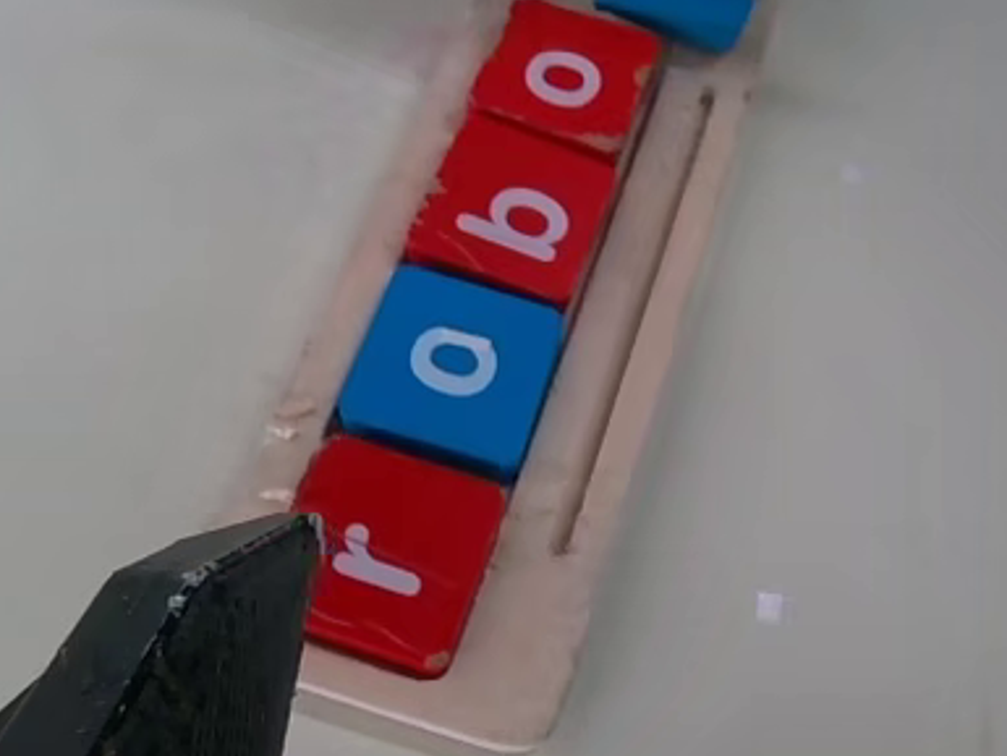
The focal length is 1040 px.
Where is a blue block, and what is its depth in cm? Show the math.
Pixel: (453, 367)
Edge pixels: (364, 342), (543, 399)
Size in the image = √((543 - 364)² + (399 - 342)²) = 188 px
Physical size ≈ 3.2 cm
Distance from the camera = focal length × physical size / size in the image = 1040 × 3.2 / 188 = 17.7 cm
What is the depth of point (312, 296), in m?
0.184
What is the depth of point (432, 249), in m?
0.182
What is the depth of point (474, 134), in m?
0.191
